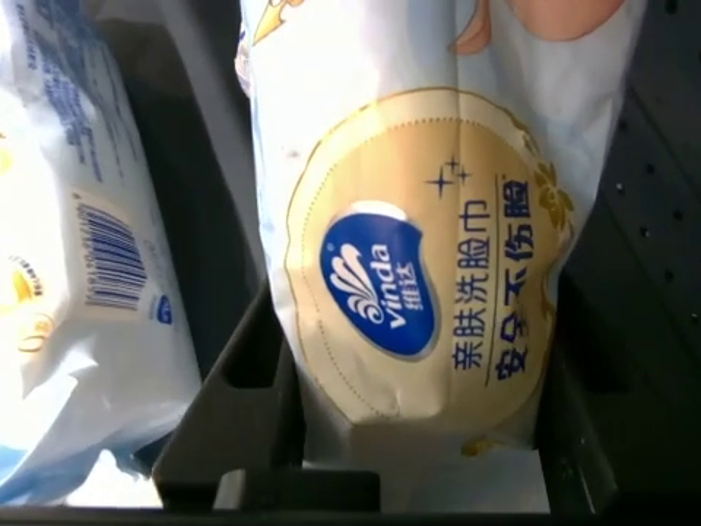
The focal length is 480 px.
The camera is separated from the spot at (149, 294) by 5.7 inches.
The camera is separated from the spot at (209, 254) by 8.8 inches.
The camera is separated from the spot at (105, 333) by 4.8 inches.
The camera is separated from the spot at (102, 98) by 6.5 inches.
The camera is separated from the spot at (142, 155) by 7.5 inches.
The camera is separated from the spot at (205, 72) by 9.6 inches.
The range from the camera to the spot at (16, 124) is 5.0 inches.
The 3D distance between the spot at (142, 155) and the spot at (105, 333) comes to 3.6 inches.
